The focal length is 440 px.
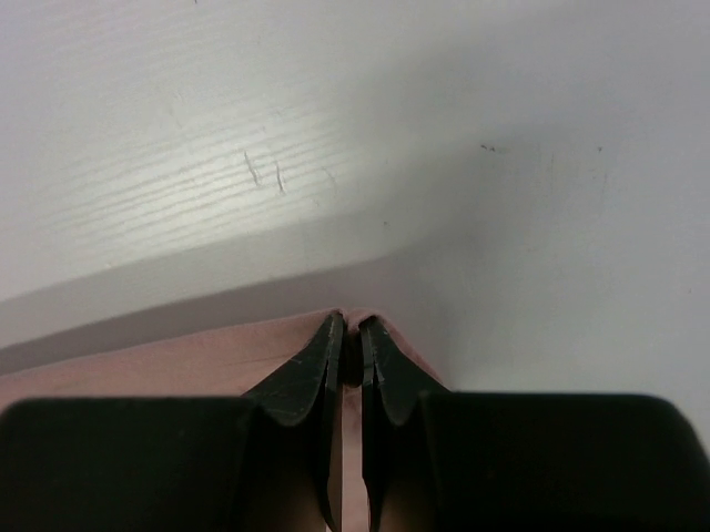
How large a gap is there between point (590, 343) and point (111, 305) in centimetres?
22.4

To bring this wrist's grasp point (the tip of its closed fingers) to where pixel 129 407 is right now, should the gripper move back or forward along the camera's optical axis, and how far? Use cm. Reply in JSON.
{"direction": "back", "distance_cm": 11.6}

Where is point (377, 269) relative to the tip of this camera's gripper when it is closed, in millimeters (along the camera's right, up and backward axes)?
(12, 18, -46)

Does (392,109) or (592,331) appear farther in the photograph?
(592,331)

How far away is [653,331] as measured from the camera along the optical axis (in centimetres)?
20.5

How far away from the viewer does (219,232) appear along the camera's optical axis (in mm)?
190

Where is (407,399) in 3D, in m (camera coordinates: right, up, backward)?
(0.010, -0.024, -0.077)

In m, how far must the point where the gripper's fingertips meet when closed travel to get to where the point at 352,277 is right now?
0.049

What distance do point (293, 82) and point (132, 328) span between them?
13.1 centimetres

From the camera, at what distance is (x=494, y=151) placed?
7.17 inches

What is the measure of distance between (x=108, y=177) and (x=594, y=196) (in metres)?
0.208

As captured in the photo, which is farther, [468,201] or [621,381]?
[621,381]

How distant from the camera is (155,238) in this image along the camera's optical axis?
191 mm

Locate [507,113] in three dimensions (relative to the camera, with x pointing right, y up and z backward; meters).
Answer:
(0.064, 0.062, -0.178)

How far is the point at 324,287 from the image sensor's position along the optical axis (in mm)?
197

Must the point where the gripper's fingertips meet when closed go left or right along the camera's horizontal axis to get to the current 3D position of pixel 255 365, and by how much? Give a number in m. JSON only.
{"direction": "left", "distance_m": 0.043}

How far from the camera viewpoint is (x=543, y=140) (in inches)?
7.13

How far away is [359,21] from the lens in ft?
0.553

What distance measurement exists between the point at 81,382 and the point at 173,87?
0.462 ft

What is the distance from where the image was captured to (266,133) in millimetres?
179

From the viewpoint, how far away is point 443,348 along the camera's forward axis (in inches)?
8.10

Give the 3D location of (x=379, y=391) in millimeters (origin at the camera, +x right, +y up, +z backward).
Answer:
(5, -24, -82)

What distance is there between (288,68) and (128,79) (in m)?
0.065
